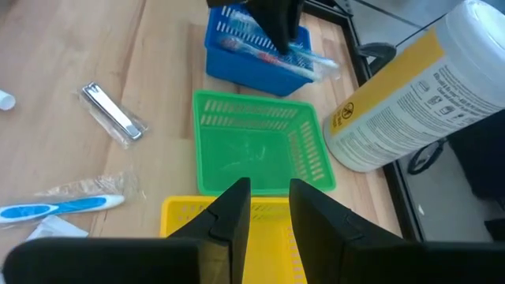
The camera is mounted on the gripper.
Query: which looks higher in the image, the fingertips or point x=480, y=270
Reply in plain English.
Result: The fingertips are higher in the image.
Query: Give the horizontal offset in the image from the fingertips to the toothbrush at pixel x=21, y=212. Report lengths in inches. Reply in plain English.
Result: The left/right displacement of the toothbrush at pixel x=21, y=212 relative to the tool tip is 7.8in to the left.
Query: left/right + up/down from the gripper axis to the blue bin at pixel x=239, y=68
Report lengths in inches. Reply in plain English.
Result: The sideways and vertical offset from the gripper's axis to the blue bin at pixel x=239, y=68 is 1.0in to the left and 1.2in up.
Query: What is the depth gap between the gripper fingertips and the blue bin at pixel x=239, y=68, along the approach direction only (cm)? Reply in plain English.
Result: To be level with the blue bin at pixel x=239, y=68, the gripper must still advance 25.9cm.
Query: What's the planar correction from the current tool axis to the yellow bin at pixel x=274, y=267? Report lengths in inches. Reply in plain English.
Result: The sideways and vertical offset from the gripper's axis to the yellow bin at pixel x=274, y=267 is 0.6in to the right and 6.4in down.
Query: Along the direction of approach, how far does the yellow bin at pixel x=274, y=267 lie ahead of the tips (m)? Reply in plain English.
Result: To be level with the yellow bin at pixel x=274, y=267, the gripper must still advance 0.110m.
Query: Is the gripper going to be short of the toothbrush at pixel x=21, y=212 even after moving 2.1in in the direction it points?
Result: Yes.
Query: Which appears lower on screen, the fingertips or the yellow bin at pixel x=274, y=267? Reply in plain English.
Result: In the picture, the yellow bin at pixel x=274, y=267 appears lower than the fingertips.
